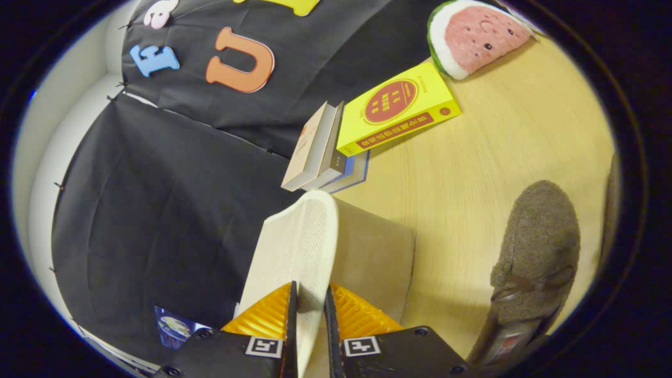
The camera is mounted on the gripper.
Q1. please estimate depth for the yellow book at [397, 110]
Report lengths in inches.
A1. around 14 inches

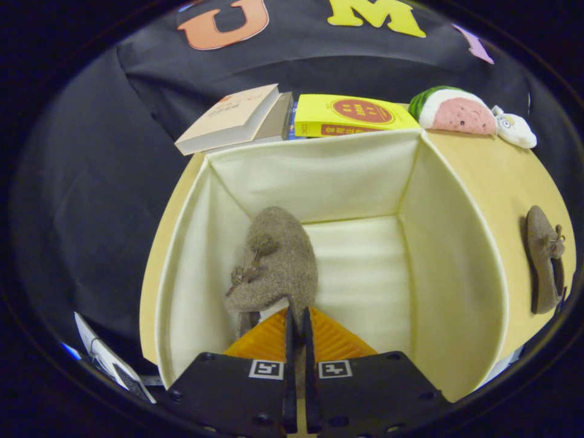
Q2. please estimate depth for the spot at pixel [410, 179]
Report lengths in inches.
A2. around 7 inches

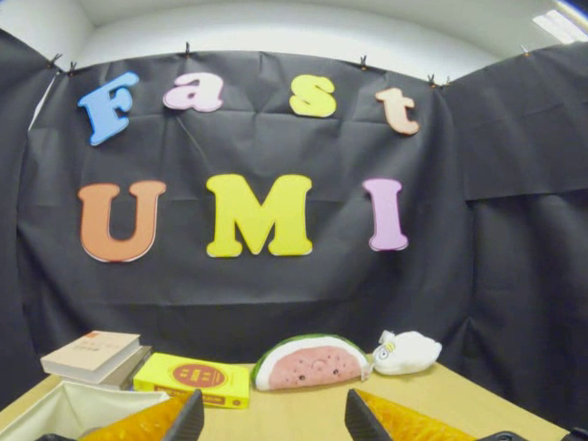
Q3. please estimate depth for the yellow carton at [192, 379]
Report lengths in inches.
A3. around 21 inches

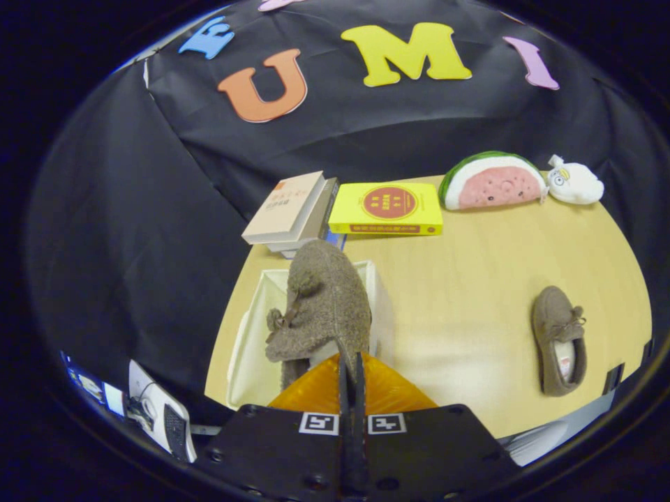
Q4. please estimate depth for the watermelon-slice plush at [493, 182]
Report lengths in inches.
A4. around 16 inches

